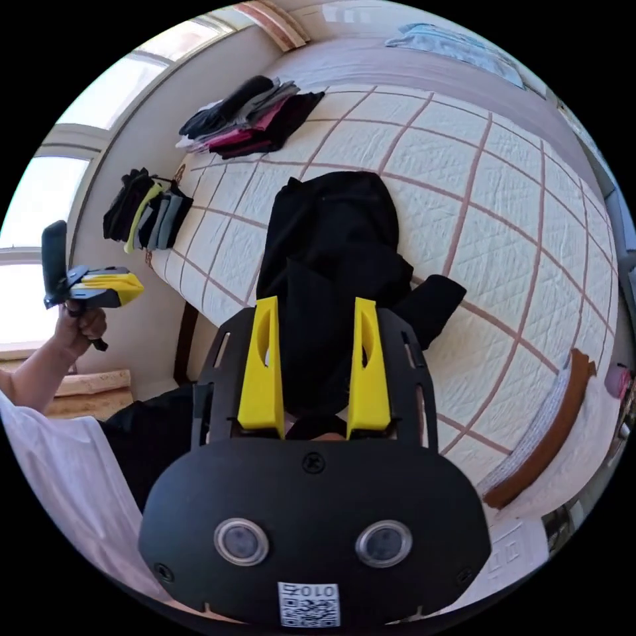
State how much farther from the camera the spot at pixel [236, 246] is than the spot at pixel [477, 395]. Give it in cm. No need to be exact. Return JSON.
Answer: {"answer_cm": 19}
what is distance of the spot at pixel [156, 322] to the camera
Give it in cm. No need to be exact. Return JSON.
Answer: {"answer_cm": 107}
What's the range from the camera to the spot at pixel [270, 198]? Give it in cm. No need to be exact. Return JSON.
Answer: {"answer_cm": 37}
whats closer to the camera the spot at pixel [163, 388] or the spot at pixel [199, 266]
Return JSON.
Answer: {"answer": "spot at pixel [199, 266]"}
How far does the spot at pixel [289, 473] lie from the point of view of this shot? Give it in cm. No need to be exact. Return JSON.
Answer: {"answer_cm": 4}
